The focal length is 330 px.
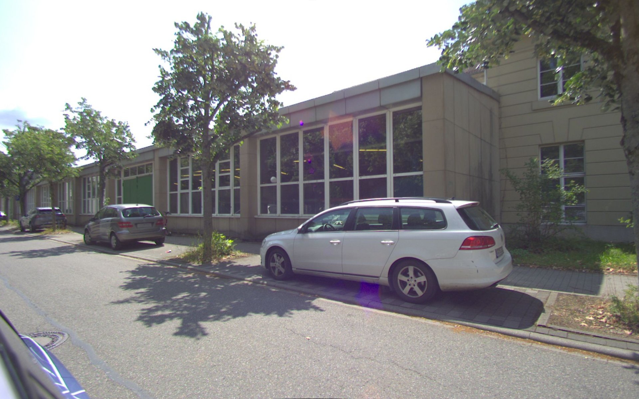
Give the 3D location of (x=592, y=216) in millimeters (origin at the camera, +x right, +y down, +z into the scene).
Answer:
(9125, 598, 10889)

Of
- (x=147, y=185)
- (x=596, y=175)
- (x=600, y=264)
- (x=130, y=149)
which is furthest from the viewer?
(x=147, y=185)

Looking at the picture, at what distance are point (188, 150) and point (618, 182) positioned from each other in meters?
13.9

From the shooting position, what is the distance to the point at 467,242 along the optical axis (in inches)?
171

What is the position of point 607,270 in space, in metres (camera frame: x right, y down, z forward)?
(5.48, 1.31, 6.22)

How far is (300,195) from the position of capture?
1173cm

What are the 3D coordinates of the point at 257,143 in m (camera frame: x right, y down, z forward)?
(-2.29, -2.16, 13.32)

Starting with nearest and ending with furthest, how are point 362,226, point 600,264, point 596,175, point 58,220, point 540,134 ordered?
point 362,226, point 600,264, point 596,175, point 540,134, point 58,220

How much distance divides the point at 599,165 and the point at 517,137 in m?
2.57

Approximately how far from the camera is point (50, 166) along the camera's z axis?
19014 millimetres

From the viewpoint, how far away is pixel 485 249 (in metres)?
4.24

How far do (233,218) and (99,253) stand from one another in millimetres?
4930

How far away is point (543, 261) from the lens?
6.94 meters

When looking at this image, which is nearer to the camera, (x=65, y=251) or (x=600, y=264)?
(x=600, y=264)

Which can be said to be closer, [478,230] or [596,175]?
[478,230]

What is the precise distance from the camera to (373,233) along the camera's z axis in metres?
5.12

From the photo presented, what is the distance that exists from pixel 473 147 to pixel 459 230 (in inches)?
252

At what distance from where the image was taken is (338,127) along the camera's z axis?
624 inches

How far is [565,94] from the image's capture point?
5.52m

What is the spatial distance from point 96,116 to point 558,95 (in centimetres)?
1675

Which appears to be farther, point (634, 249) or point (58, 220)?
point (58, 220)

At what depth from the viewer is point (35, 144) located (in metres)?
18.7

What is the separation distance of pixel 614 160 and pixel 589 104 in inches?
76.2
